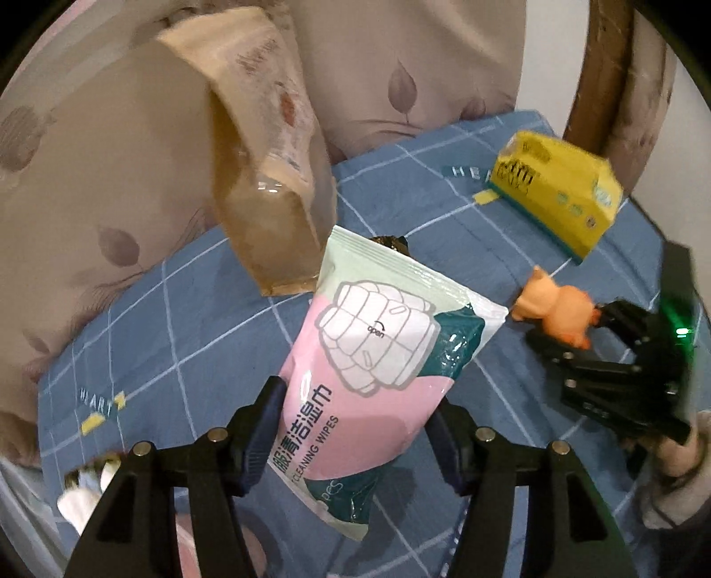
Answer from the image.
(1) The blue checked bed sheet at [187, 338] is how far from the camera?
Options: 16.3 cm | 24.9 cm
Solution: 24.9 cm
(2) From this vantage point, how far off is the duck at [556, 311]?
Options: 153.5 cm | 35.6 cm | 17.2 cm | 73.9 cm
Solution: 17.2 cm
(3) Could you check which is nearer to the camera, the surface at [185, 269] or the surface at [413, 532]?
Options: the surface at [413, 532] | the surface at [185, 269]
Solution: the surface at [413, 532]
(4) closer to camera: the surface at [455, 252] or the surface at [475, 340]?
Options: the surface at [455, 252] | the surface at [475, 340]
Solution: the surface at [475, 340]
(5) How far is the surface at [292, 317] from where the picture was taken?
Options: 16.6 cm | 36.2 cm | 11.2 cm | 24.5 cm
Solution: 24.5 cm
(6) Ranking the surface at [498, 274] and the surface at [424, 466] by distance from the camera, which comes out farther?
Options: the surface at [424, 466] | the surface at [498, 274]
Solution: the surface at [498, 274]
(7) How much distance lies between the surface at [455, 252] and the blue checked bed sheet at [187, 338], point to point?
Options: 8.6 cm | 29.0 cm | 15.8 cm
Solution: 29.0 cm
